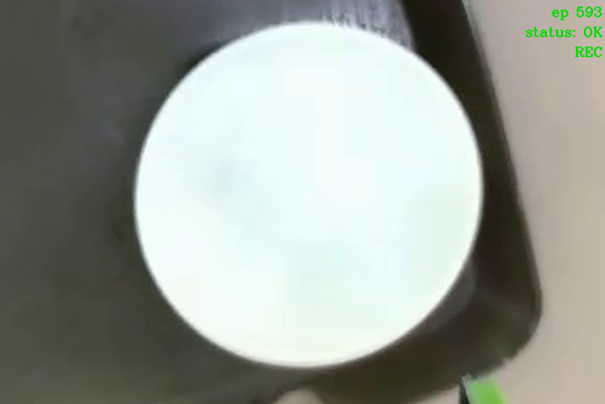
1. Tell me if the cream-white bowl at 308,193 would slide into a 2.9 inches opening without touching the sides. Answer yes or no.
No
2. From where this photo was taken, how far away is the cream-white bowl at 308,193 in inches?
8.2 inches
